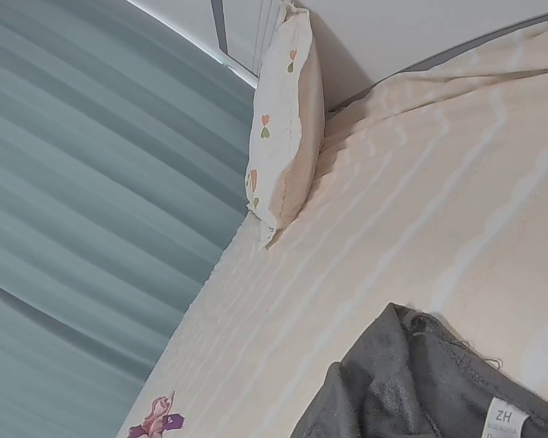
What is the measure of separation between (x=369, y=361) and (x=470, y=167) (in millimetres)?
170

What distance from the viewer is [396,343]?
159 millimetres

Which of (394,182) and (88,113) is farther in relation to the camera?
(88,113)

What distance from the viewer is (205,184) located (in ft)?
5.192

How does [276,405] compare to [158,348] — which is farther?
[158,348]

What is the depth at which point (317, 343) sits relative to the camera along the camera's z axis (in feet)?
0.837

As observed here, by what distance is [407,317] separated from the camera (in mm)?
172

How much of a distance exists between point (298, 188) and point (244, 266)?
23.8 centimetres

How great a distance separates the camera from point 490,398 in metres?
0.096

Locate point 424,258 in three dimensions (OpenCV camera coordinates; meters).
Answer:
(0.104, 0.024, 0.204)

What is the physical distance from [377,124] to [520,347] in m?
0.436

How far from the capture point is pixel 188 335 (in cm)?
88.8

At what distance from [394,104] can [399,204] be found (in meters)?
0.270

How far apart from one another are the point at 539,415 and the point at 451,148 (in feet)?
0.802

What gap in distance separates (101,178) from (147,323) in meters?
0.780

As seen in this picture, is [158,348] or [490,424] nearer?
[490,424]

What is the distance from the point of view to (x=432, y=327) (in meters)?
0.152

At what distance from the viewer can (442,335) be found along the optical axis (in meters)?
0.142

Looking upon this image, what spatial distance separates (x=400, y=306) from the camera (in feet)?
0.613

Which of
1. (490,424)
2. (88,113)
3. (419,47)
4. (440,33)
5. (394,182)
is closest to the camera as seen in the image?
(490,424)

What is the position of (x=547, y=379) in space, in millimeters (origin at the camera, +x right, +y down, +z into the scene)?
(106, 56, 84)

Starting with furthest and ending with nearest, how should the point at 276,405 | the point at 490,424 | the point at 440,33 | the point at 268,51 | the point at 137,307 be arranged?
the point at 137,307 > the point at 268,51 > the point at 440,33 > the point at 276,405 > the point at 490,424

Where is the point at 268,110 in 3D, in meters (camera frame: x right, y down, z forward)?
(-0.013, -0.200, 0.603)
